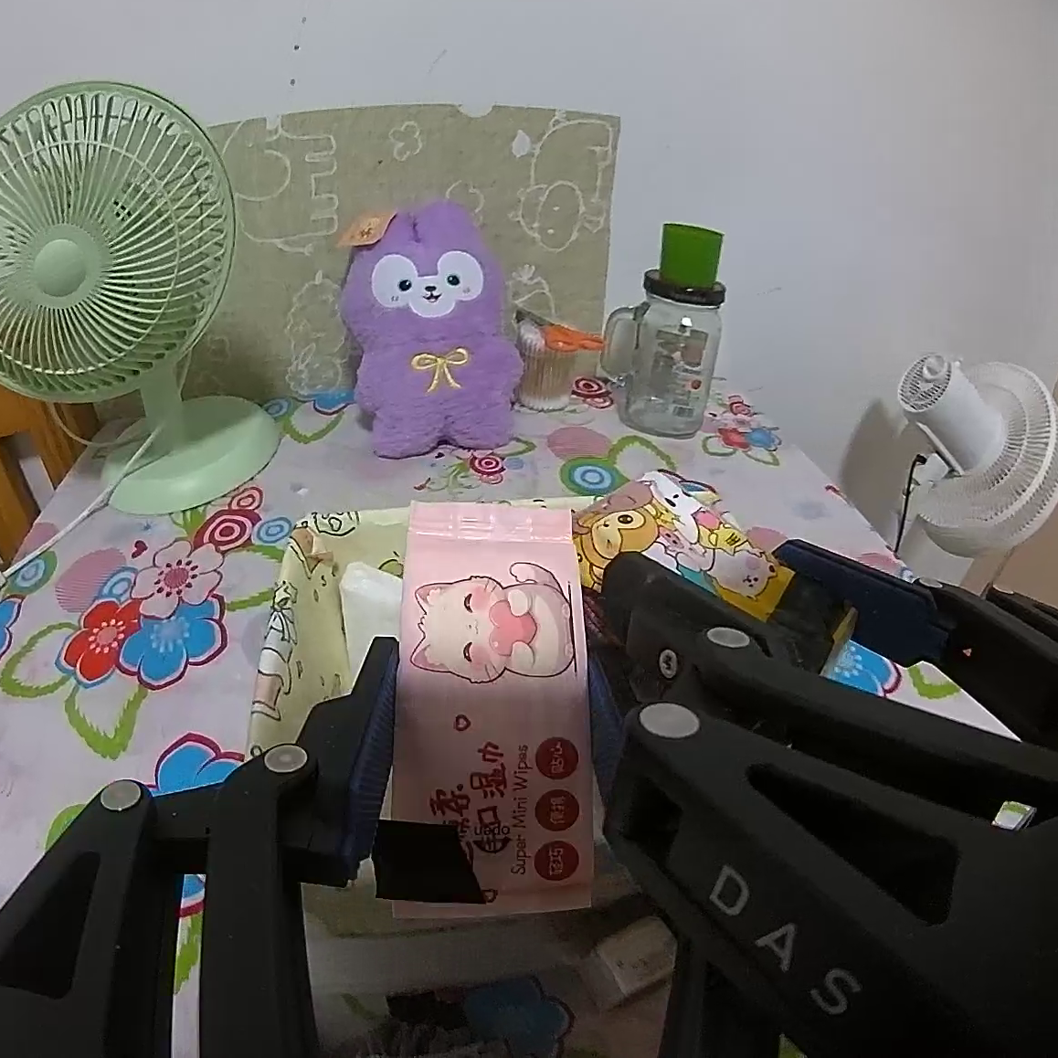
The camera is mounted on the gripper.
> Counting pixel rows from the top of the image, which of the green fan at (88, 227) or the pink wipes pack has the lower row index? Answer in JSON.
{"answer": "the green fan"}
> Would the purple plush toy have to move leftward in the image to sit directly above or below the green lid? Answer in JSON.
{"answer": "no"}
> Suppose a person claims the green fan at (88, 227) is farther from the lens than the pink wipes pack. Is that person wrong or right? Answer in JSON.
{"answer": "right"}
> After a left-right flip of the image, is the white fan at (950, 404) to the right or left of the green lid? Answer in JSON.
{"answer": "left"}
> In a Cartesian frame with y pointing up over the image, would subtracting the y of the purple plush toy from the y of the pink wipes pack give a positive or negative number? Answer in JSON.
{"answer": "negative"}
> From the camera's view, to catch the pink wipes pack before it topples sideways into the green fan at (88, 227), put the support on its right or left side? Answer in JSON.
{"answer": "left"}
